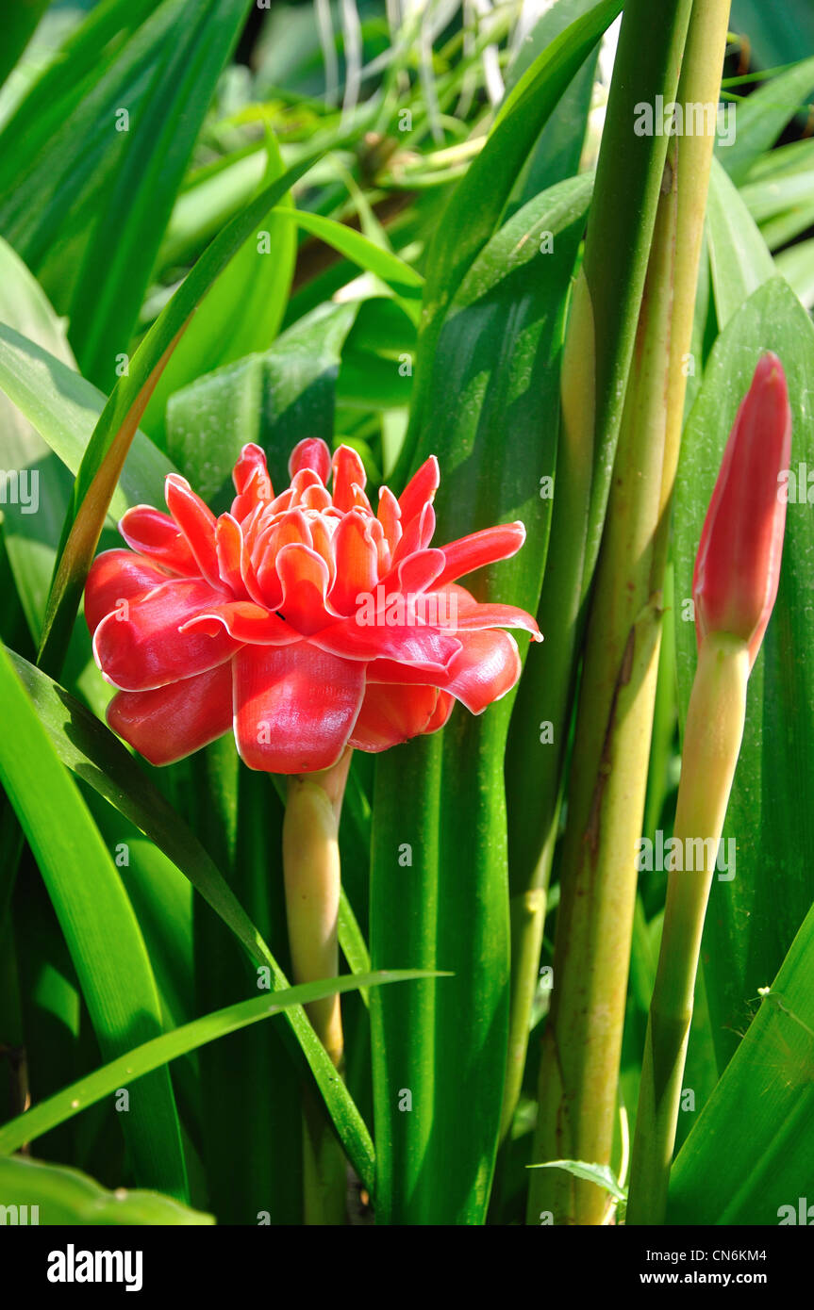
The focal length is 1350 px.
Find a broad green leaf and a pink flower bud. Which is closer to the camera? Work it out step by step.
Broad green leaf: at (466, 759), depth: about 49.5 cm
Pink flower bud: at (747, 517), depth: about 41.5 cm
Depths: 41.5 < 49.5
Closer to the camera: pink flower bud
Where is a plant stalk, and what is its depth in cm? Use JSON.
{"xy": [319, 957], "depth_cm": 47.7}
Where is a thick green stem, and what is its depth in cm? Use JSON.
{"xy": [685, 912], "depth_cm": 44.4}
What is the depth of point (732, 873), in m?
0.52
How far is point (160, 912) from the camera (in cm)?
53.9
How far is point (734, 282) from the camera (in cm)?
62.0
